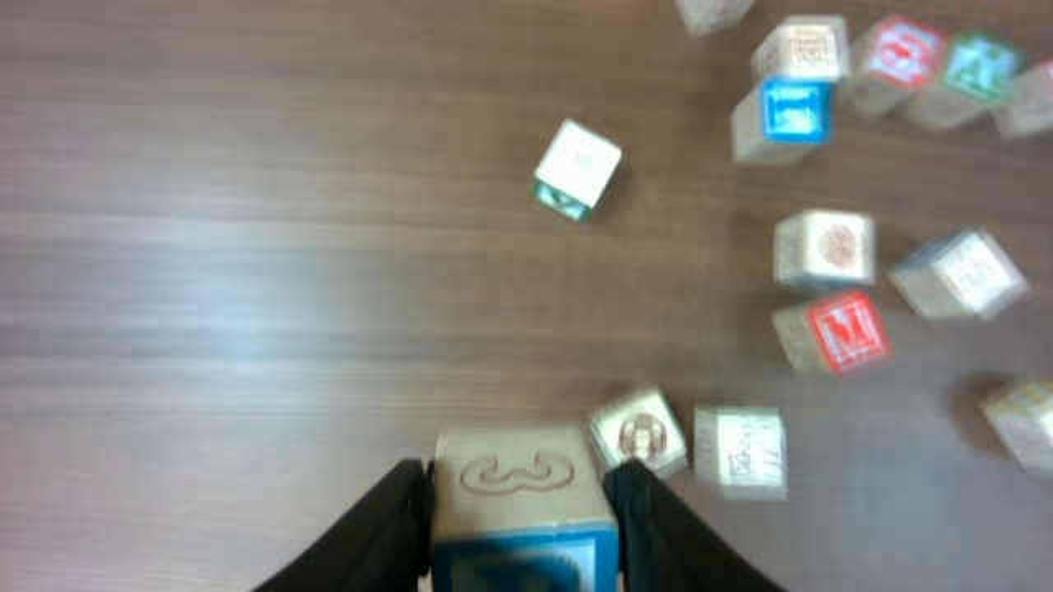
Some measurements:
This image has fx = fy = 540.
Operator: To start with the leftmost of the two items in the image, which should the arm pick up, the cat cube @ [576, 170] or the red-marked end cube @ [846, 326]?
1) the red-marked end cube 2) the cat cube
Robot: 2
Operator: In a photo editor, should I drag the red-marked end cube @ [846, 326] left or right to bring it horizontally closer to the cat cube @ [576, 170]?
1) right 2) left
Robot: 2
